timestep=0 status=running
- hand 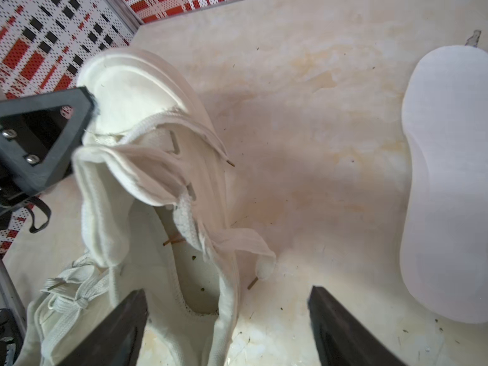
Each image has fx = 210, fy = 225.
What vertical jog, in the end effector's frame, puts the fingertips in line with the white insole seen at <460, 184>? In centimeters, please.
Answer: 0.7 cm up
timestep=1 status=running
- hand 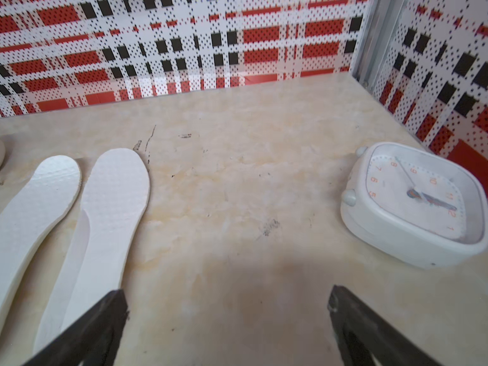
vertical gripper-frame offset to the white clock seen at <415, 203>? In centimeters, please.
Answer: 0.4 cm up
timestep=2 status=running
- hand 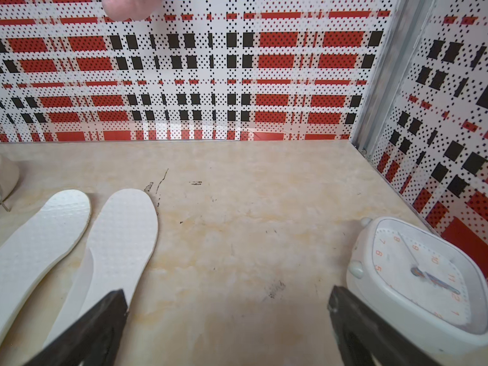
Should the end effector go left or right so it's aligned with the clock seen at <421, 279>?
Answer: Right
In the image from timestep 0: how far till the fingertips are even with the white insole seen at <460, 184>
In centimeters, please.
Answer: Roughly 10.5 cm
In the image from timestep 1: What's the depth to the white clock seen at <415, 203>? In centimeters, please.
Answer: Roughly 16.3 cm
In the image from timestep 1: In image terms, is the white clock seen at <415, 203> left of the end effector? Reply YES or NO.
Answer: NO
